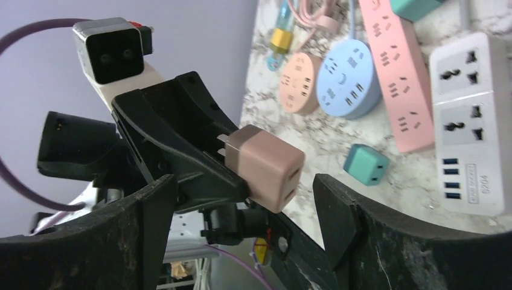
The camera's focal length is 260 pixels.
Would sliding the round blue socket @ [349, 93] rightward in the image start closing the horizontal gap to the white power strip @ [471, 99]?
1: yes
2: no
1
In a mirror-image copy of this photo, is the white power strip to the left or right of the round blue socket?
1: left
2: right
1
Assuming identical actual sizes, which would cover more pixels: the round blue socket or the white power strip?
1: the white power strip
2: the round blue socket
1
